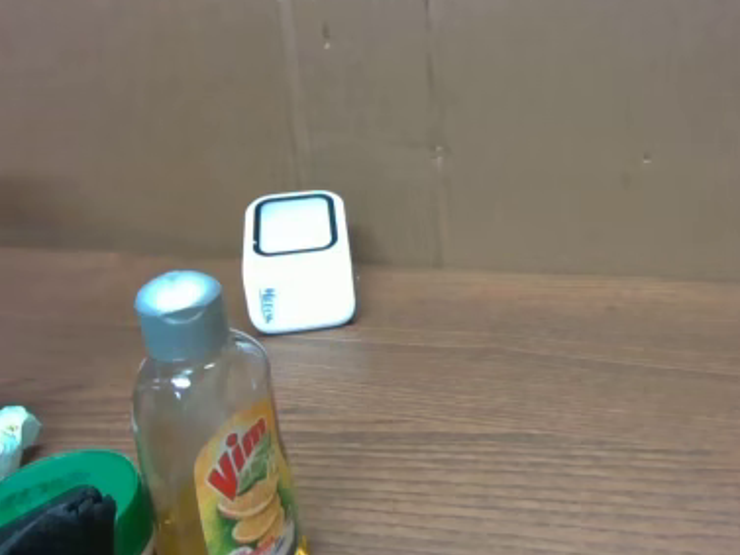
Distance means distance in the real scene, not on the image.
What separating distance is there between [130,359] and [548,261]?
382mm

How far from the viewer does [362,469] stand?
1.264 ft

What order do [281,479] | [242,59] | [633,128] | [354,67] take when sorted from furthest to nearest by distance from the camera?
[242,59], [354,67], [633,128], [281,479]

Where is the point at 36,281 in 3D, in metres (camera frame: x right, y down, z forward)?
(-0.353, 0.005, 0.728)

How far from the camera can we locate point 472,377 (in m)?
0.463

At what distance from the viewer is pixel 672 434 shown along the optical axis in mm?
378

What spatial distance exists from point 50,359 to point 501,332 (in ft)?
1.223

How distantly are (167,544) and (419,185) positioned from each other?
1.404ft

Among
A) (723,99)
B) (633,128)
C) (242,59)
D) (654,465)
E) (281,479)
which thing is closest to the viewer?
(281,479)

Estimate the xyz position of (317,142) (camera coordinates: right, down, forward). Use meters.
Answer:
(-0.050, -0.135, 0.650)

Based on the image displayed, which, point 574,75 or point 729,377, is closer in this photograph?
point 729,377

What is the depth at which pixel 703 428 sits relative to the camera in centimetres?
37.8

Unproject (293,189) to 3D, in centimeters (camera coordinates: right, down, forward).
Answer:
(-7.7, -9.2, 68.2)

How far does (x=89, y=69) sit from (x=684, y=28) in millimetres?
592

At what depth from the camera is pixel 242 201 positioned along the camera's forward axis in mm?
714

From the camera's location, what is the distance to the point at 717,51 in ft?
1.577

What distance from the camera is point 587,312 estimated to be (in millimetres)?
531

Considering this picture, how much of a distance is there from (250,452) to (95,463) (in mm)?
67

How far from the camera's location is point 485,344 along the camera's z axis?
50.6cm

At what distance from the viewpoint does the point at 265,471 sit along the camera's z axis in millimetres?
278

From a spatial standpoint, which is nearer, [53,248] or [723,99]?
[723,99]

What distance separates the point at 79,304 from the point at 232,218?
0.574ft

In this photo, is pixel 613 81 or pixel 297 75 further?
pixel 297 75
